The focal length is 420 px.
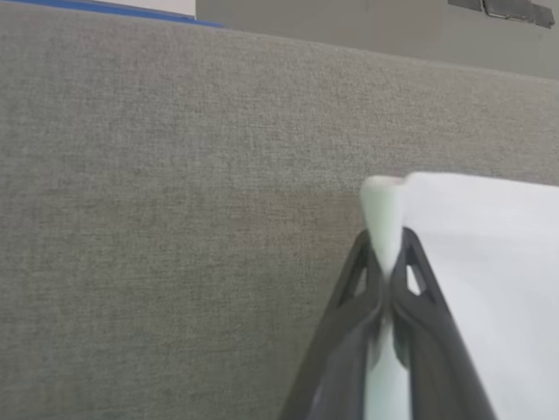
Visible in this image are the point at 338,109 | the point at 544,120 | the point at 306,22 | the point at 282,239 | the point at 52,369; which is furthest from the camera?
the point at 306,22

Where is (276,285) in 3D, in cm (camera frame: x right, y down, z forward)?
(-0.1, 2.5, 14.5)

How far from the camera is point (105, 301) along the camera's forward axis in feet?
0.446

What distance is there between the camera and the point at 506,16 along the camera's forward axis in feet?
2.192

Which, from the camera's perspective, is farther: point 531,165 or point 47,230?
point 531,165

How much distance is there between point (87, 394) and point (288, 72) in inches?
5.03

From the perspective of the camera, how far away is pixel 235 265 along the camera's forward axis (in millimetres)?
145

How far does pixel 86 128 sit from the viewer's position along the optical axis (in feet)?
0.496

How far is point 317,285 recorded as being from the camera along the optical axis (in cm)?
14.7

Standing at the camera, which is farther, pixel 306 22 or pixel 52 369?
pixel 306 22

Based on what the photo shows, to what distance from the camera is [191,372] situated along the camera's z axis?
0.133 metres

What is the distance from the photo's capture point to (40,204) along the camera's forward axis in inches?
5.55

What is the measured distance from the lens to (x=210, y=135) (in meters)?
0.157

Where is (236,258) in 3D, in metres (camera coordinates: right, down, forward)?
(-0.014, 0.016, 0.145)

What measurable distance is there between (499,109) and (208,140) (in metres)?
0.140

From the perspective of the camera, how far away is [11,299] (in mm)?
132

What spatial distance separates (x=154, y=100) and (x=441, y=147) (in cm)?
11.4

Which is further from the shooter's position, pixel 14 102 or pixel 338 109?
pixel 338 109

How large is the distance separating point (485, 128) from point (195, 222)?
13.6cm

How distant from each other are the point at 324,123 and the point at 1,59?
0.108 meters

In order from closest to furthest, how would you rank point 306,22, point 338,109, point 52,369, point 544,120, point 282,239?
point 52,369
point 282,239
point 338,109
point 544,120
point 306,22

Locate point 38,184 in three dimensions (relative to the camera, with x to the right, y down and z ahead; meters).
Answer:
(-0.071, -0.008, 0.143)
